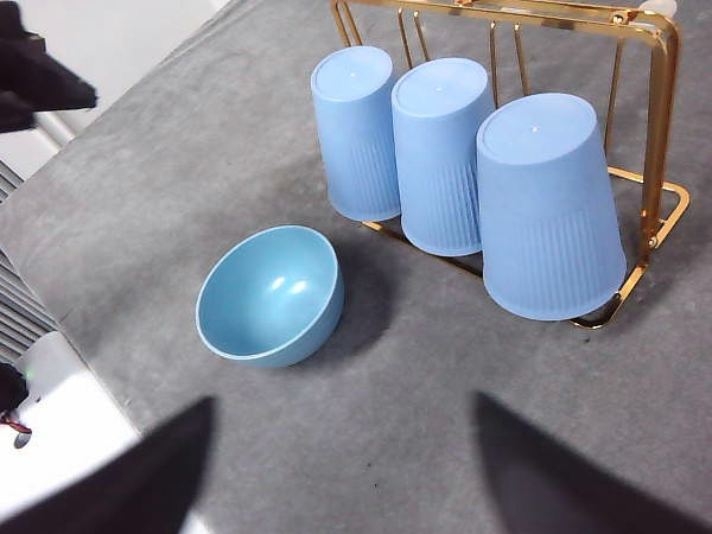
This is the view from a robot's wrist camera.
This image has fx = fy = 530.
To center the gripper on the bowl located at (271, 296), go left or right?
Left

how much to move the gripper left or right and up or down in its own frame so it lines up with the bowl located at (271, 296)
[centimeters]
Left: 6.1 cm, then down: 10.3 cm

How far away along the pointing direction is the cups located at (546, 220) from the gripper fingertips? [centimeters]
15.9 cm

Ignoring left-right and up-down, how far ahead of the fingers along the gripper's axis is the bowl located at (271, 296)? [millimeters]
317 mm

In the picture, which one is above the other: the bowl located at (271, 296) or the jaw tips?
The bowl located at (271, 296)

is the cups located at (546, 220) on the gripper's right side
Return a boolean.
True

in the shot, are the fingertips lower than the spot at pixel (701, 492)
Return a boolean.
False

